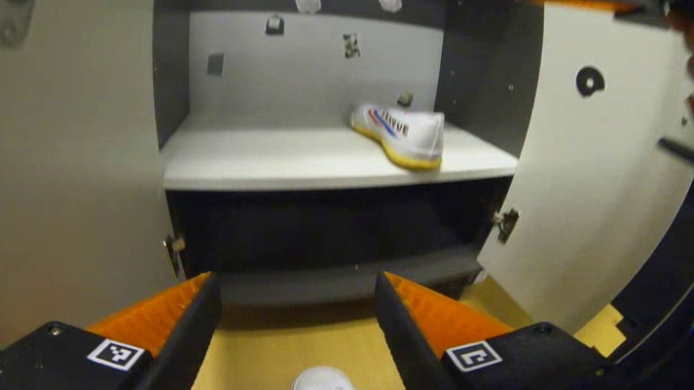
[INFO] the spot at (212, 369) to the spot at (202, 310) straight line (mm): 380
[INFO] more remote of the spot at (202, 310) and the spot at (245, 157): spot at (245, 157)
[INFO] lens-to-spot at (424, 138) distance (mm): 341
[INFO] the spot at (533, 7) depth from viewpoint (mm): 295
